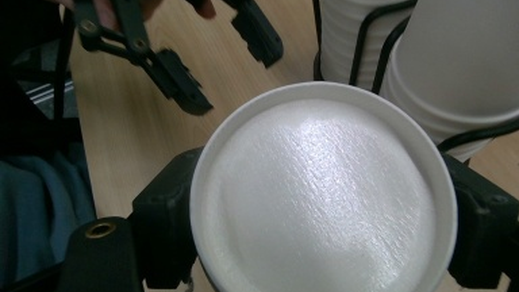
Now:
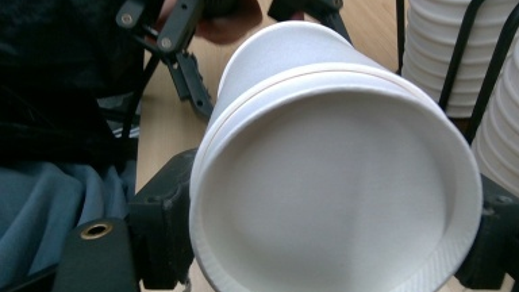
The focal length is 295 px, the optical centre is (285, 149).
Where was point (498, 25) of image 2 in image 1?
[384, 33]
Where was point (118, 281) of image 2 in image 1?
on the gripper
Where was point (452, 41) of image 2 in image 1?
[354, 41]
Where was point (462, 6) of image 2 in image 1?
[359, 18]
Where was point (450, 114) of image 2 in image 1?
[358, 89]
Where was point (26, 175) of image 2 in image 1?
out of view
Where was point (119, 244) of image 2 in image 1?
on the gripper
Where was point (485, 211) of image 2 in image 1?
on the gripper
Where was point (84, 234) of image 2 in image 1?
on the gripper
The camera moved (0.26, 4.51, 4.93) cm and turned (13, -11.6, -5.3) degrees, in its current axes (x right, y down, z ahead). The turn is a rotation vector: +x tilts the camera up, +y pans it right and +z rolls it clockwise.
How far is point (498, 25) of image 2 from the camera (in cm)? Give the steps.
Match in image 1: (384, 33)
Lens distortion: small
Corrected for the turn = (384, 33) rotated by (-13, 11.6, 5.3) degrees = (456, 111)
Parallax in y = 111 − 25 = 86 px
Pixels from centre = 111 − 149 = -38 px
Depth = (focal length × move down − pixels from centre × move ahead) / parallax = (295 × 4.51 − (-38) × 4.93) / 86 = (1330.45 − (-187.34)) / 86 = 1517.79 / 86 = 17.6 cm
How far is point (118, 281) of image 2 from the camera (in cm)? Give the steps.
Match in image 1: it moves with the camera, so can't triangulate
Depth ≈ 5.1 cm
